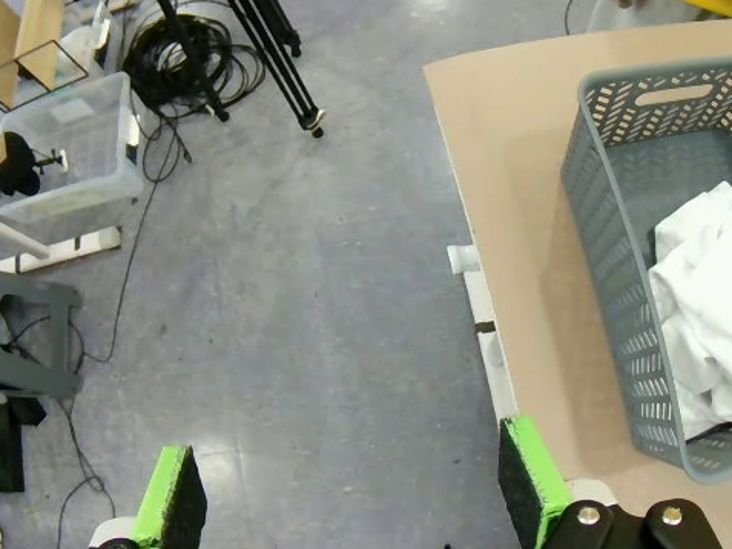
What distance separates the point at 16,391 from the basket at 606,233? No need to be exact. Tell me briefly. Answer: Straight line: 1.6 m.
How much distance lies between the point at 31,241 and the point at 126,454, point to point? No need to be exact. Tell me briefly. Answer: 0.7 m or so.
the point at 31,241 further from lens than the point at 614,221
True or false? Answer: true
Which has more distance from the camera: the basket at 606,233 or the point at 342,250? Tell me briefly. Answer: The point at 342,250 is further.
